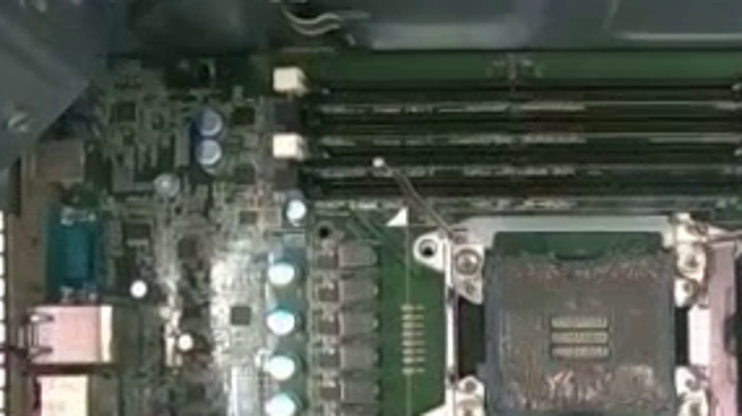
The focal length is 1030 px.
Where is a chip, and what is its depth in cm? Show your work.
Location: (581, 331)
Edge pixels: (488, 335), (675, 335)
Apparent size = 675 − 488 = 187 px
Physical size ≈ 5.8 cm
Depth = focal length × physical size / apparent size = 1030 × 5.8 / 187 = 31.9 cm
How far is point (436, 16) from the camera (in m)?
0.31
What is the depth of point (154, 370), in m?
0.32
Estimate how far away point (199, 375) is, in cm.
32.4
